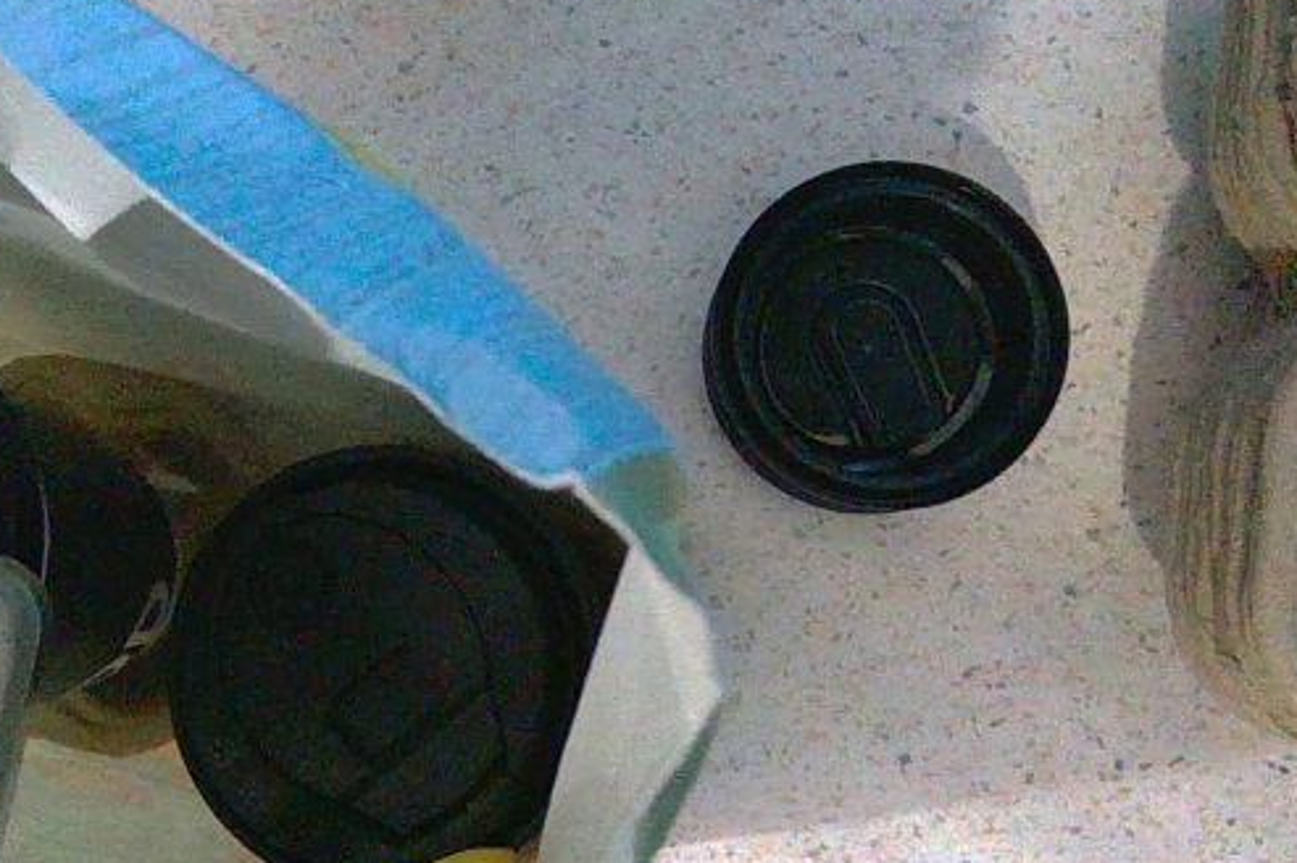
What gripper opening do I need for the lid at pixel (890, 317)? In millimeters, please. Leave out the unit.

90

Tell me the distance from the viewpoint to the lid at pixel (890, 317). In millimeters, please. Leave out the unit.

279

